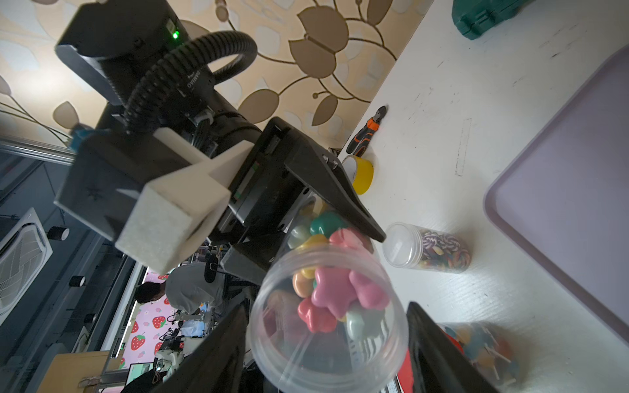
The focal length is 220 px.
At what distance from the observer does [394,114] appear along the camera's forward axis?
514 millimetres

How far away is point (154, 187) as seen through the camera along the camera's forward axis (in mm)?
75

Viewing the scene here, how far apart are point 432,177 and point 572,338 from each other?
0.242 meters

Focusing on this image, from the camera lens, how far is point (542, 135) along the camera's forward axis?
26.3 cm

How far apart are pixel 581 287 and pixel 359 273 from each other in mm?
268

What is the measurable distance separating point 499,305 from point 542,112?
8.99 inches

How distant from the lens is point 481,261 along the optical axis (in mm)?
297

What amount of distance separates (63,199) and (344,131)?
715 millimetres

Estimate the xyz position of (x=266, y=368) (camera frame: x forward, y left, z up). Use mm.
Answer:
(96, 23, -72)

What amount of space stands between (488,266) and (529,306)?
0.173ft

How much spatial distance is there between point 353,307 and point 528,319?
0.272m

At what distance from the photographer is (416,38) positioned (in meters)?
0.502

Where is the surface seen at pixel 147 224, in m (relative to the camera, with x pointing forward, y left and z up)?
(0.076, 0.060, -0.011)

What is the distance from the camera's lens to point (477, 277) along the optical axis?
0.977 feet

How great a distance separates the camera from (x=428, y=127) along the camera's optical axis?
0.418 meters

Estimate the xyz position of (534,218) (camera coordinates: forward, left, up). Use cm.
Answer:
(25.6, -25.0, -2.8)

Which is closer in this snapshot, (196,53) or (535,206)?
(196,53)

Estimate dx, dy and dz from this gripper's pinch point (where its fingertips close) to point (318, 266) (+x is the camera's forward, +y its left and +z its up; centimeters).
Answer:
(0.9, 0.1, 1.8)

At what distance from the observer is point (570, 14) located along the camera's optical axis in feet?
0.870

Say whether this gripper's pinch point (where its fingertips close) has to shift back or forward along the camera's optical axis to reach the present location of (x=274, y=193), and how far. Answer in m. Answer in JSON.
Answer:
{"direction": "forward", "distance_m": 0.065}

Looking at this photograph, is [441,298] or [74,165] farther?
[441,298]

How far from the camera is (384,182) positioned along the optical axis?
0.496 meters

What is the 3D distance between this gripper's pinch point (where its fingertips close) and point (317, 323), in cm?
1.4

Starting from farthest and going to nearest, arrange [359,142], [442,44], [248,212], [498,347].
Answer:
1. [359,142]
2. [442,44]
3. [498,347]
4. [248,212]

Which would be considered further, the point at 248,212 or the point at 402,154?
the point at 402,154

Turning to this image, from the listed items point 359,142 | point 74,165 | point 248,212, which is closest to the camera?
point 74,165

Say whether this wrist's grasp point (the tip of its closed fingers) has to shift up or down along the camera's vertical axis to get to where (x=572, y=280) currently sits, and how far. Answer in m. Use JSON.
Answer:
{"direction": "down", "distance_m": 0.033}
